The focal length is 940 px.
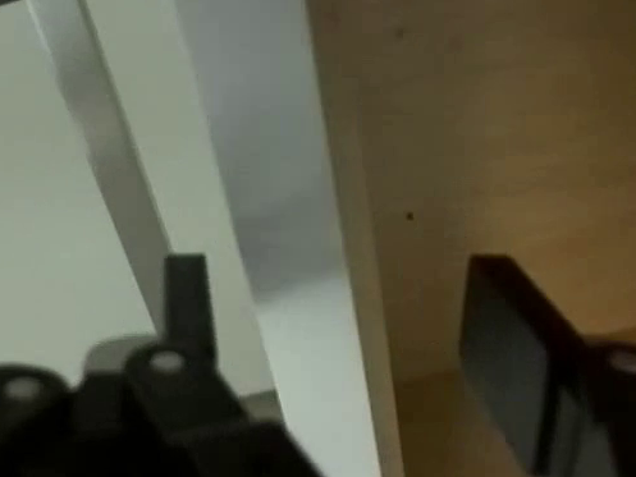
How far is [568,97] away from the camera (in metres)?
0.300

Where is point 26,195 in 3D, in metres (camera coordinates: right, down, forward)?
(-0.215, -0.032, 0.672)

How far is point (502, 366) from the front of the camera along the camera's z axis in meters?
0.158

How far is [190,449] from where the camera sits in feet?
0.324

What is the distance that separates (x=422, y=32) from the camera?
0.886 feet

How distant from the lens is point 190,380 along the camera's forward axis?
0.120 m

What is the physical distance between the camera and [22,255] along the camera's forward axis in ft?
2.155

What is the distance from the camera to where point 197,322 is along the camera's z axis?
0.138m

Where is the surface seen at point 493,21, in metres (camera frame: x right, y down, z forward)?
(0.048, -0.061, 0.274)

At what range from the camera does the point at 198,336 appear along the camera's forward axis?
0.134 metres
